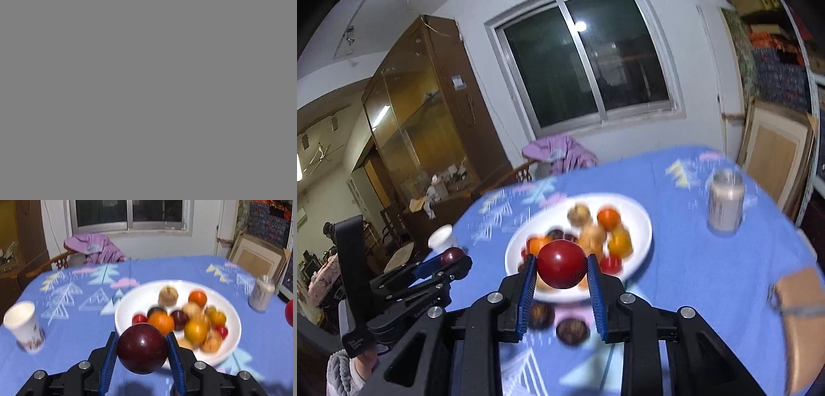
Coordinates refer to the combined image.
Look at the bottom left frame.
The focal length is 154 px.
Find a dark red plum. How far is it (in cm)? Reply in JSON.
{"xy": [142, 348], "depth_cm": 10.0}
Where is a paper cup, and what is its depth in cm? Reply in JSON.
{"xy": [23, 327], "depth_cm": 20.4}
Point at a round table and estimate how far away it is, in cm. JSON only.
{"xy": [73, 342], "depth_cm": 27.4}
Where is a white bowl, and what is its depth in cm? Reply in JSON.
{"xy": [234, 319], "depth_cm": 28.0}
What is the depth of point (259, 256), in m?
1.013
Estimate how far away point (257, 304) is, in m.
0.332
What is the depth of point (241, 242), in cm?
123.2
